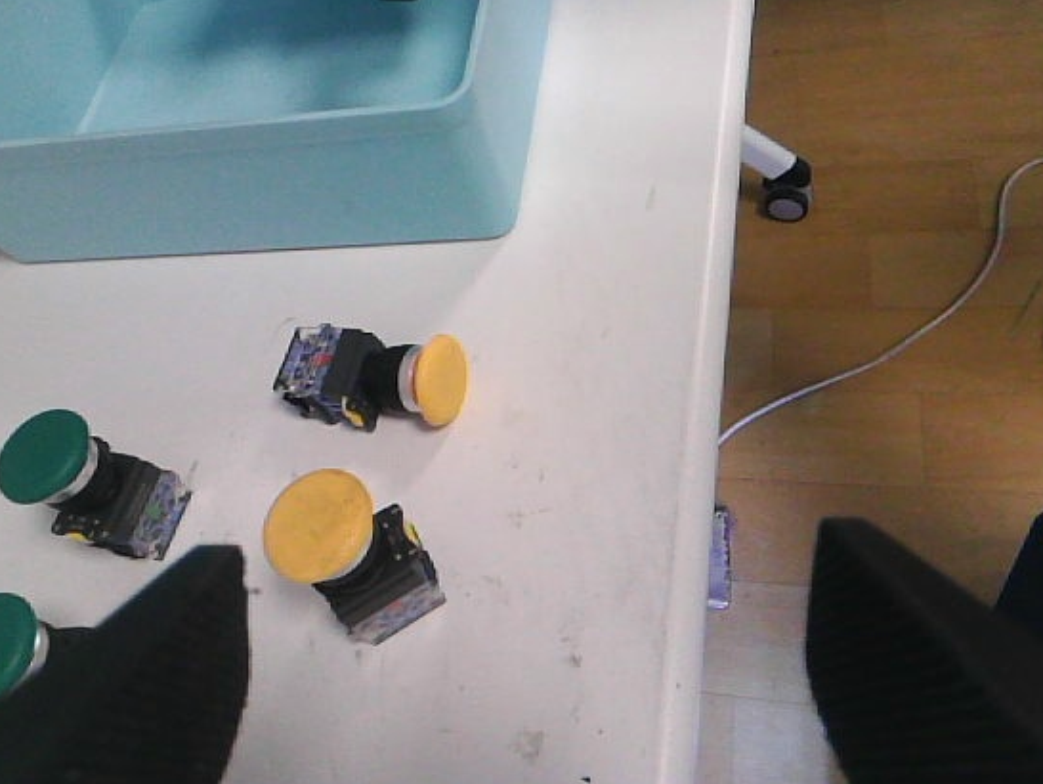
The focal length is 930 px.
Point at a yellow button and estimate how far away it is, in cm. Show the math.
Location: (318, 522)
Opposite edges: (318, 471), (318, 580)
Size in the image = 580 − 471 = 109 px
True size ≈ 3.8 cm
Distance = focal length × true size ÷ size in the image = 930 × 3.8 ÷ 109 = 32.4 cm
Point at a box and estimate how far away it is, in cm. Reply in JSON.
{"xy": [161, 92], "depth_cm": 55.8}
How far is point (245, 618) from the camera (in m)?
0.100
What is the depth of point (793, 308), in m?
1.251
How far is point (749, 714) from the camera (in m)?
1.015
